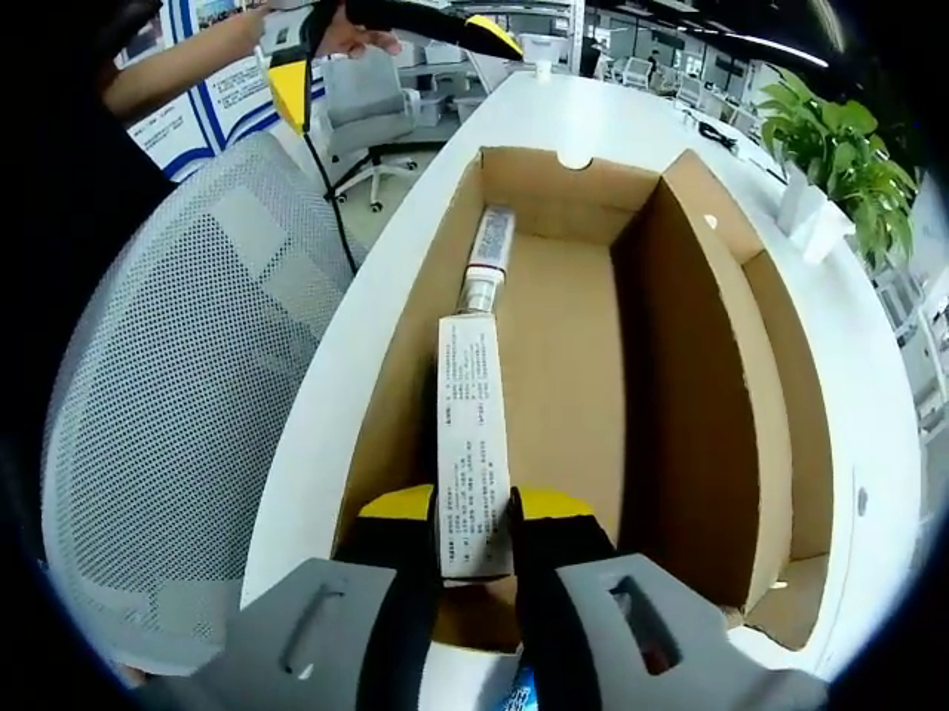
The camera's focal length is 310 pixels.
### Grasp planning: width of the white printed carton in inches? A rough figure will do.
1 inch

### Is it the white printed carton or the white tube that's farther from the camera?
the white tube

### Let me check the distance from the box at x=690, y=371 to the white tube at x=491, y=245. Give it in inches. A rough figure will do.
7 inches

